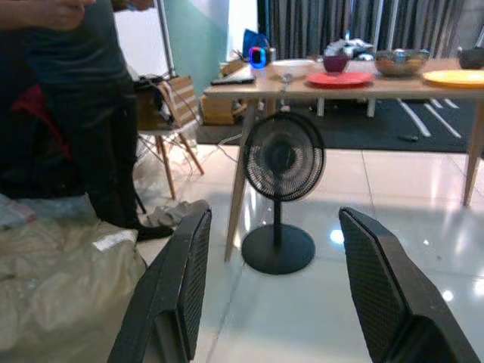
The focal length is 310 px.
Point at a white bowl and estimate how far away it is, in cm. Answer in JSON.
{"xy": [299, 68], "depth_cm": 100.3}
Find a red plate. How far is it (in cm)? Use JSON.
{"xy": [349, 79], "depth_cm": 89.3}
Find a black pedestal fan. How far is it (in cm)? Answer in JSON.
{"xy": [284, 147], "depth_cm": 103.7}
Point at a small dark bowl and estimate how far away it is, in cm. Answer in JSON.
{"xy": [335, 63], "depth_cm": 99.4}
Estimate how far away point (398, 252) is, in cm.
8.0
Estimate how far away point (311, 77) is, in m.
0.97
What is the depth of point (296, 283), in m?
1.12
